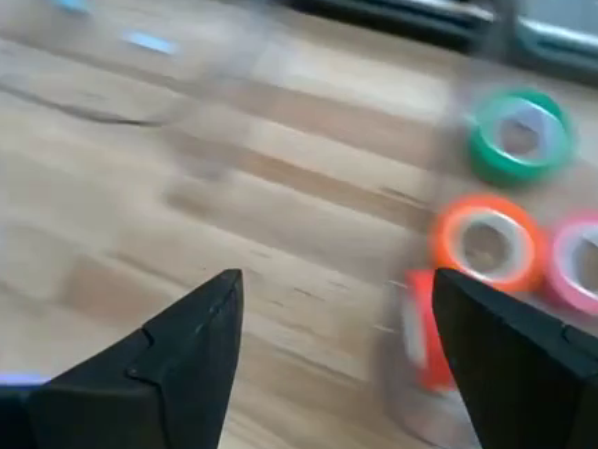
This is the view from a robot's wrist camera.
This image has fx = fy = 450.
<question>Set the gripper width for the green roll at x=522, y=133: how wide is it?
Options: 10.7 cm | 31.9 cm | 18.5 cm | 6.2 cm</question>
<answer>6.2 cm</answer>
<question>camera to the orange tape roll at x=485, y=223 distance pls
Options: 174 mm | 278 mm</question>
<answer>278 mm</answer>
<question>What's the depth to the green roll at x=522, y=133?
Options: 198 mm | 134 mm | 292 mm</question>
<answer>292 mm</answer>
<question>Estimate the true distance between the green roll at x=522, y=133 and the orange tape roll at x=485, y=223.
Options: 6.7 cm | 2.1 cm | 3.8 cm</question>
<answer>6.7 cm</answer>
